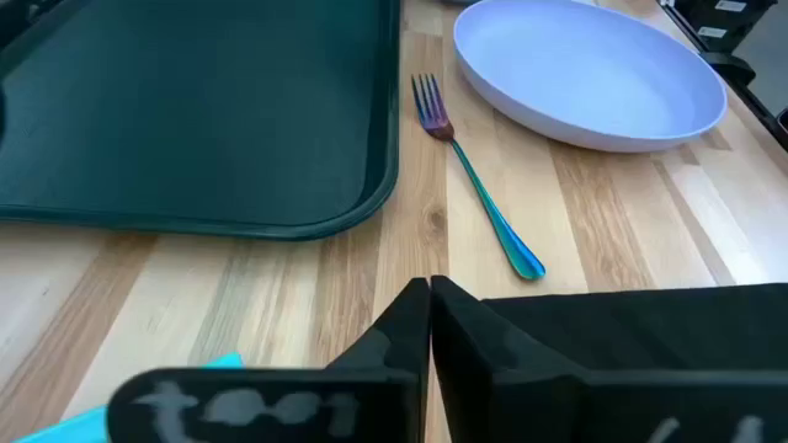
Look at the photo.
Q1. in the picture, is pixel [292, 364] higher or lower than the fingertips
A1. Lower

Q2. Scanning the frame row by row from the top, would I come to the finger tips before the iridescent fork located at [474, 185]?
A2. No

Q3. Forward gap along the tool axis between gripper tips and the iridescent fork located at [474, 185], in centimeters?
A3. 18.6 centimeters

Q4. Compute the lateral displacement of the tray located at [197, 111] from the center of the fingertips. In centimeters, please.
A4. 16.5 centimeters to the left

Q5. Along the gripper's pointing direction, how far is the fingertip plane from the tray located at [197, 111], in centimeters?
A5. 21.9 centimeters

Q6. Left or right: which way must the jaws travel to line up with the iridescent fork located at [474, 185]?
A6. Right

